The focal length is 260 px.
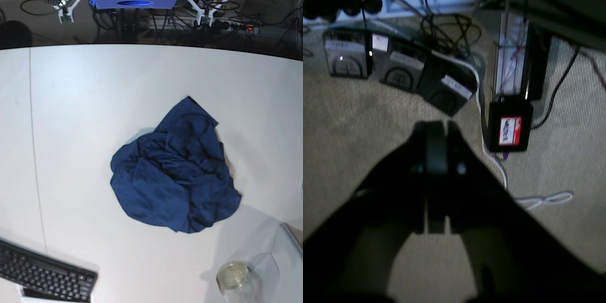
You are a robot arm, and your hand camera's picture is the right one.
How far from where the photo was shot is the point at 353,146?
742 mm

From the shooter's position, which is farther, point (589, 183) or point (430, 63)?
point (589, 183)

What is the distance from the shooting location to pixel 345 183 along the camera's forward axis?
2.639 ft

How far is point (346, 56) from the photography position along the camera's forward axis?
558mm

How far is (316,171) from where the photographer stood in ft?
2.557

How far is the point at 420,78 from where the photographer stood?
1.887ft

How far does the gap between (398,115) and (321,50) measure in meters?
0.236

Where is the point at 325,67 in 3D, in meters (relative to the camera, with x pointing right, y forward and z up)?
(-0.314, 0.618, 0.204)

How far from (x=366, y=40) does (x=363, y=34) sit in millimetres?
11

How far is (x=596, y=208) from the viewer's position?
0.840 meters

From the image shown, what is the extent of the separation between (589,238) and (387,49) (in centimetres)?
85.2

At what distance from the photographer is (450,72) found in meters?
0.567

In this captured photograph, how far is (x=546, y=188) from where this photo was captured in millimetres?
795

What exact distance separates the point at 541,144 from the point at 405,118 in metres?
0.368

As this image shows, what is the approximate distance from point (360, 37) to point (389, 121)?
23.2 cm

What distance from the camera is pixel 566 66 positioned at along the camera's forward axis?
61.4cm

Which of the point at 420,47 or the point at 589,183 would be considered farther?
the point at 589,183

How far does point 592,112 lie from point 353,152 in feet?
2.118

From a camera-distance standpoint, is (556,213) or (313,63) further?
(556,213)

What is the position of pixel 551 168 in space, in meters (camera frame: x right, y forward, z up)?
(0.269, 0.759, -0.049)

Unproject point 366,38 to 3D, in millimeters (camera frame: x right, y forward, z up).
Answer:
(-184, 538, 237)
